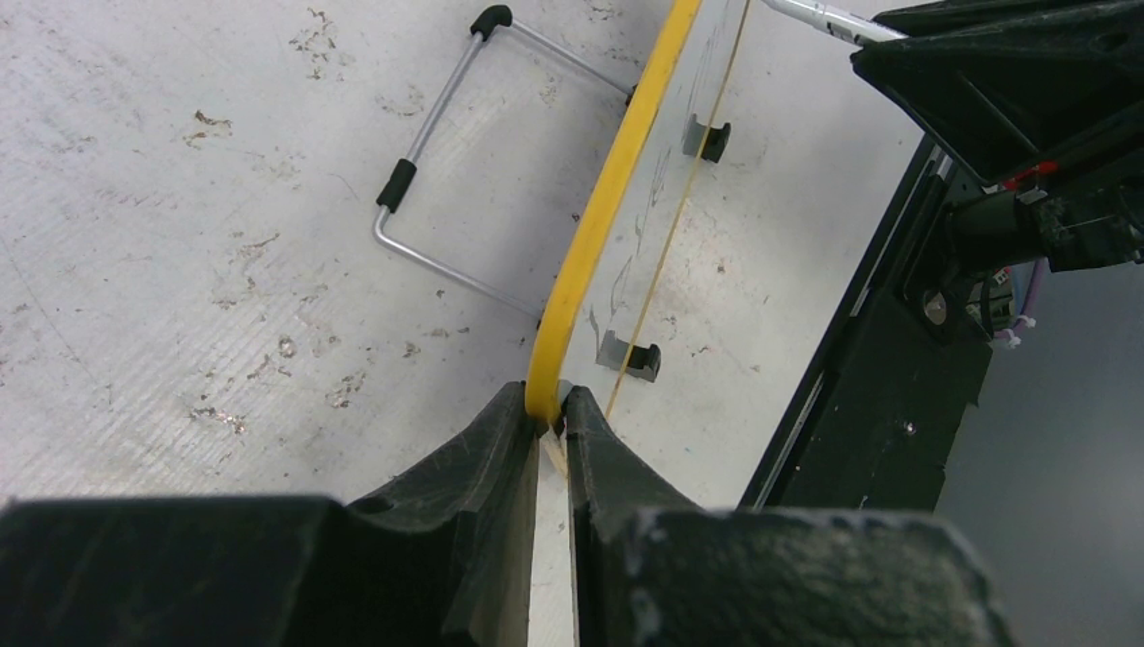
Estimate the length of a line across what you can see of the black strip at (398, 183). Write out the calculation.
Physical size ≈ 2.6 cm
Edge pixels: (386, 206), (410, 162)
Size in pixels = √((410 - 386)² + (206 - 162)²) = 50 px
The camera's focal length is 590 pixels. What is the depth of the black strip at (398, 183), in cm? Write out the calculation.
Distance = focal length · physical size / size in pixels = 590 · 2.6 / 50 = 30.7 cm
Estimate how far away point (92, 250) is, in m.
0.236
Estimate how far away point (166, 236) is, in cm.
24.9
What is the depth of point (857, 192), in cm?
45.9
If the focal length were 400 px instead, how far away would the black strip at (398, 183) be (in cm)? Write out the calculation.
Distance = focal length · physical size / size in pixels = 400 · 2.6 / 50 = 20.8 cm
